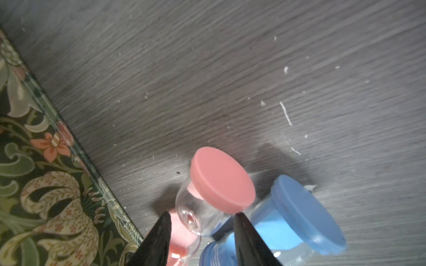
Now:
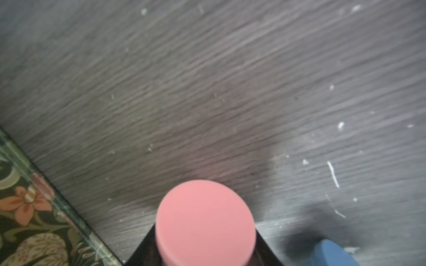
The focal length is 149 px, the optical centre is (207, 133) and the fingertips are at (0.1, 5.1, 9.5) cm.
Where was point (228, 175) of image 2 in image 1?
[205, 118]
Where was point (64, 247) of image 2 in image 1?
[78, 187]
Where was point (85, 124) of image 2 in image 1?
[99, 78]
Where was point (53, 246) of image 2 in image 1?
[70, 183]
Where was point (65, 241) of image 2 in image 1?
[79, 183]
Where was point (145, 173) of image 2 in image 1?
[142, 119]
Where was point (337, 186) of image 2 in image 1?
[290, 124]
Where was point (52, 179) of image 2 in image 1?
[73, 128]
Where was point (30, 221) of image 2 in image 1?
[54, 161]
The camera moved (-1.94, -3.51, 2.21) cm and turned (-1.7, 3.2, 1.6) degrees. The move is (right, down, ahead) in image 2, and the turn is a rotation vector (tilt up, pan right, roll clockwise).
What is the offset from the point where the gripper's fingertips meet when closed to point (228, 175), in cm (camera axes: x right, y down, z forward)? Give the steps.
In image 1: (205, 118)
Lens distortion: small
With the camera's turn undone = (205, 118) rotated by (1.7, -3.2, -1.6) degrees = (196, 114)
Shift in y = 114 - 175 = -61 px
Pixels from centre = 114 - 133 = -19 px
Depth = (focal length * move down - pixels from centre * move ahead) / shift = (149 * (-3.51) - (-19) * 2.21) / (-61) = (-522.99 - (-41.99)) / (-61) = -481 / (-61) = 7.9 cm
Right of the camera = (x - centre x) * depth / focal length = (228 - 207) * 7.9 / 149 = 1.1 cm
Down from the camera = (y - centre y) * depth / focal length = (175 - 133) * 7.9 / 149 = 2.2 cm
From the fingertips = (right, down, depth) - fingertips = (1.1, 2.2, 7.9) - (0.1, 5.1, 9.5) = (1.0, -2.9, -1.6) cm
Would the fingertips close on that exact spot? no
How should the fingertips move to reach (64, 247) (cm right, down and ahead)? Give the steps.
In image 1: (78, 187)
Lens distortion: small
With the camera's turn undone = (78, 187) rotated by (1.7, -3.2, -1.6) degrees = (66, 189)
Shift in y = 189 - 247 = -58 px
Pixels from centre = 189 - 133 = 56 px
Depth = (focal length * move down - pixels from centre * move ahead) / shift = (149 * (-3.51) - 56 * 2.21) / (-58) = (-522.99 - 123.76) / (-58) = -646.75 / (-58) = 11.2 cm
Right of the camera ~ -10.8 cm
Down from the camera ~ 8.0 cm
From the fingertips = (right, down, depth) - fingertips = (-10.8, 8.0, 11.2) - (0.1, 5.1, 9.5) = (-10.9, 2.9, 1.7) cm
Would the fingertips close on that exact spot? no
